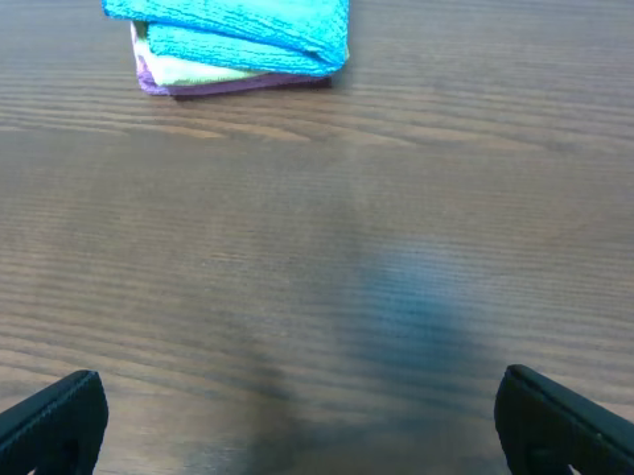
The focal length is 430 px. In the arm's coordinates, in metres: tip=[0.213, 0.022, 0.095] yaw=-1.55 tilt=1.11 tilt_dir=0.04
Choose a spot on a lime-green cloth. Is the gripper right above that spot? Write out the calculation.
Lime-green cloth: pixel (176, 71)
Going straight down, the gripper lands at: (295, 470)
Gap right in the image ≈ -0.082 m
Gap up in the image ≈ 0.238 m
Image right, in the arm's axes = (cos(yaw), sin(yaw)) = (cos(-1.55), sin(-1.55)) = (0.021, -1.000)
Image up, in the arm's axes = (-sin(yaw), cos(yaw)) = (1.000, 0.021)
Move = gap right · image right + gap up · image up = -0.082 · (0.021, -1.000) + 0.238 · (1.000, 0.021) = (0.236, 0.087) m
New position = tip + move = (0.213, 0.022) + (0.236, 0.087) = (0.449, 0.109) m
Distance to move = √(0.236² + 0.087²) = 0.252 m
Lined up (within 0.02 m)? 0.252 ≥ 0.02, so no
